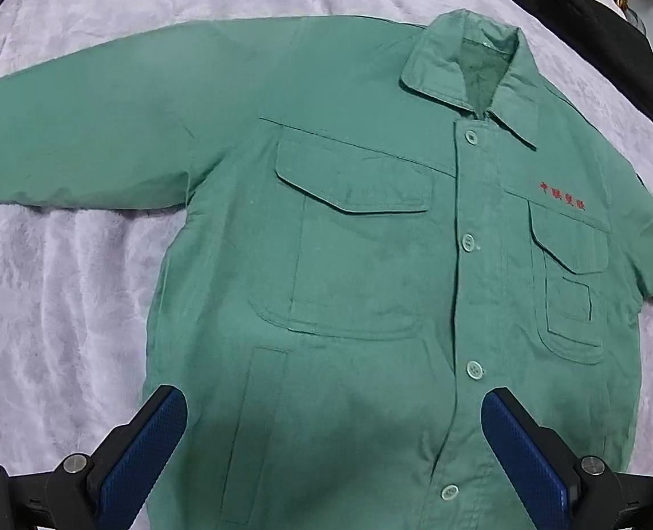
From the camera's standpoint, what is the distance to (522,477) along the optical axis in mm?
76

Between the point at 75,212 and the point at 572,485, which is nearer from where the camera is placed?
the point at 572,485

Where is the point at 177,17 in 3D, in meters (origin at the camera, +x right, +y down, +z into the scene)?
(-0.164, -0.277, 0.297)

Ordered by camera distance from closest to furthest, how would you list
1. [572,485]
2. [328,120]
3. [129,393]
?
1. [572,485]
2. [129,393]
3. [328,120]

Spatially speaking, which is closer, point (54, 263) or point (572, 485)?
point (572, 485)

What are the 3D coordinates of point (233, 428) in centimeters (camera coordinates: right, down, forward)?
(-6.5, 11.1, 21.9)

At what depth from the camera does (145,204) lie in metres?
0.249

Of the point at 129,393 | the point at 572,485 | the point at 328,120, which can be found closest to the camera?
the point at 572,485

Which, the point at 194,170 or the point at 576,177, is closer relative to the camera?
the point at 194,170

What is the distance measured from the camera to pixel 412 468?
9.12 inches

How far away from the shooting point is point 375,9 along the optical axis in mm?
332

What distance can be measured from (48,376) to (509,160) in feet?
1.551

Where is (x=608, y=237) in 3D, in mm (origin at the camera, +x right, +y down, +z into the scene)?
(344, -40, 335)

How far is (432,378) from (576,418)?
0.186 metres

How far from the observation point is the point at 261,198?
0.868ft

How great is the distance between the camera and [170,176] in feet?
0.815

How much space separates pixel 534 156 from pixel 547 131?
0.054m

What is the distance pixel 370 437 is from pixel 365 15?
41.6 cm

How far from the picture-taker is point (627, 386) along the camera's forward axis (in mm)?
293

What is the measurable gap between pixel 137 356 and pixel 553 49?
2.117ft

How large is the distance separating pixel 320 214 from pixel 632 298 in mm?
396

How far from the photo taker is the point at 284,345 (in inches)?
9.46

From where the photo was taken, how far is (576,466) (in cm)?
6.2
